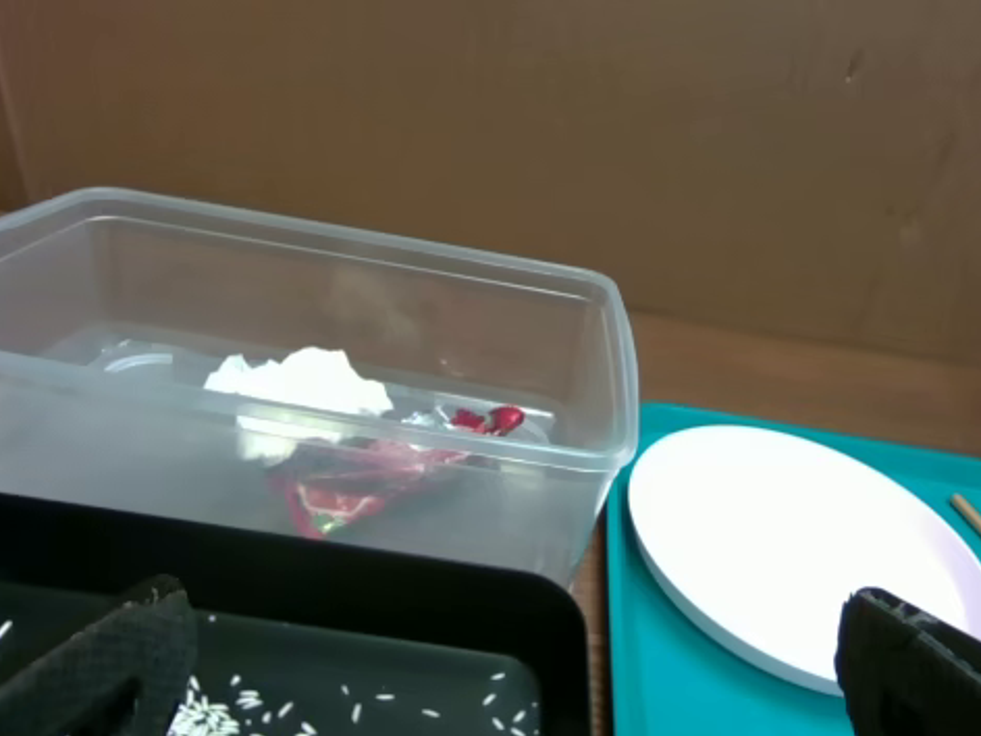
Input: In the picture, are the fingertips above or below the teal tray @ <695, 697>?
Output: In the picture, the fingertips are above the teal tray @ <695, 697>.
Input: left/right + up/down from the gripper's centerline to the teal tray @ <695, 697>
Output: Lining the jaws up with the teal tray @ <695, 697> requires a translation of 3 inches to the right and 7 inches down.
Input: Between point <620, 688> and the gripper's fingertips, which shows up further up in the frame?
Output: In the frame, the gripper's fingertips appear further up.
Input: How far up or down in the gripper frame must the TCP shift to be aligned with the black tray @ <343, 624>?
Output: On the wrist cam picture, the black tray @ <343, 624> is away from where the fingers aim, vertically, by 6 inches down.
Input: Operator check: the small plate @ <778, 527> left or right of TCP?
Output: The lateral correction needed for the small plate @ <778, 527> is to the right.
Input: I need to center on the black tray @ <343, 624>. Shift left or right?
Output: With respect to the fingers, the black tray @ <343, 624> is located on the left.
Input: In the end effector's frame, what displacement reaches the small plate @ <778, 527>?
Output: Using the gripper's own axes, the move from the fingertips to the small plate @ <778, 527> is 6 inches to the right, 7 inches down and 9 inches forward.
